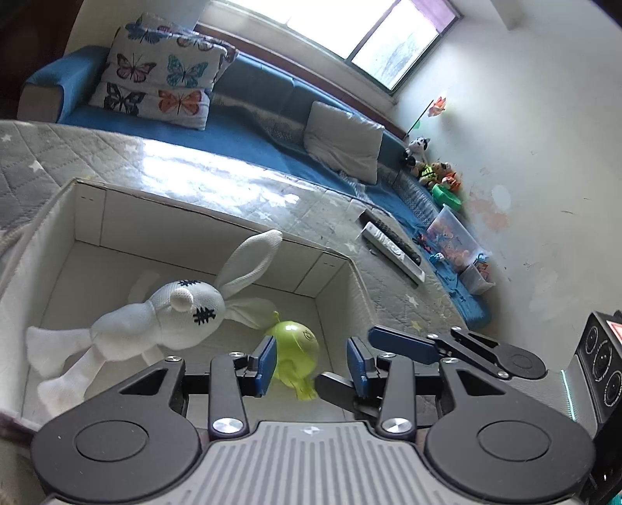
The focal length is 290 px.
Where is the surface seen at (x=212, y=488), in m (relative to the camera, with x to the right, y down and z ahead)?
(-0.019, 0.040, 0.041)

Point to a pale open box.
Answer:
[93,202]

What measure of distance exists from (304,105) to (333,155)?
1.272 ft

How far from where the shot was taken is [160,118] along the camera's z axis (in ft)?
3.379

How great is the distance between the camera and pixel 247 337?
250mm

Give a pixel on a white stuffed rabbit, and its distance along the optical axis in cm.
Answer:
(156,323), 17.1 cm

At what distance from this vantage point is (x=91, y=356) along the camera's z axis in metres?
0.143

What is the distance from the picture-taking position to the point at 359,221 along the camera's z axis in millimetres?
576

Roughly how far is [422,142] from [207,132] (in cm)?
181.0

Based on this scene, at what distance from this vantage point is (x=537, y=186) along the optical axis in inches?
58.67

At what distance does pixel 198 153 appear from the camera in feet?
1.362

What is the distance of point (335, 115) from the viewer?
168.0cm

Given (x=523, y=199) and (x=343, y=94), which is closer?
(x=523, y=199)

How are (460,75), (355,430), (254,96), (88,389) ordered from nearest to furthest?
(355,430), (88,389), (254,96), (460,75)

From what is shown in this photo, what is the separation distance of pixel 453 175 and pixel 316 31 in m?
1.726

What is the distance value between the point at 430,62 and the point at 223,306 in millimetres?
3198

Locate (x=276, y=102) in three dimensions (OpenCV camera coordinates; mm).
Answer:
(-225, -1062, 1549)

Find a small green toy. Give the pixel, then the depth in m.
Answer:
(292, 352), 0.209 m

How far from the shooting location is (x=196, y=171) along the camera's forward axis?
378 mm

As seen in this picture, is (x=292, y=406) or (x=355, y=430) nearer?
(x=355, y=430)
